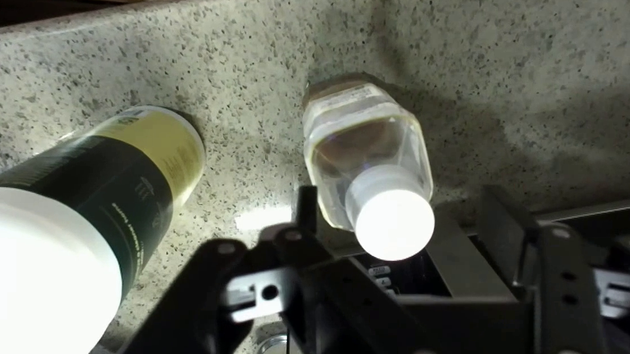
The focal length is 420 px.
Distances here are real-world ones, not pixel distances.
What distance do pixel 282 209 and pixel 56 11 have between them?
62.2 cm

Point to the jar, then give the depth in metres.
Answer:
(126,175), 0.227 metres

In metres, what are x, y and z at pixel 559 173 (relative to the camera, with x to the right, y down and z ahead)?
(0.233, -0.003, 0.389)

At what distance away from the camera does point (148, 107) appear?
0.338 metres

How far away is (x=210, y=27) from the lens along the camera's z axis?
12.92 inches

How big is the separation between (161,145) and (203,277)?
0.199 m

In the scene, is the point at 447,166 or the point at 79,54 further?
the point at 447,166

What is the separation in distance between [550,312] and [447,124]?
30.3 centimetres

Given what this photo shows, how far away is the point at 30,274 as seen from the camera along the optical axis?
16.6 cm

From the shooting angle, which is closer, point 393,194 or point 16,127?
point 393,194

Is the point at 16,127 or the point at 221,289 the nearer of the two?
the point at 221,289

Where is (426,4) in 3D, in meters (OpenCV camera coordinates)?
(0.089, -0.139, 0.329)

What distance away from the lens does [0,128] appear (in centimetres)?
34.8

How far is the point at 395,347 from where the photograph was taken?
0.072 meters

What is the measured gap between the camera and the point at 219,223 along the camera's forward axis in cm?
39.0

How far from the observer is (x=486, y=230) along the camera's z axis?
0.161 metres

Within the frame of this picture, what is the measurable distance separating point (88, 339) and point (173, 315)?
0.116 metres

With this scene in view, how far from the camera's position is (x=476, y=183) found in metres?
0.388
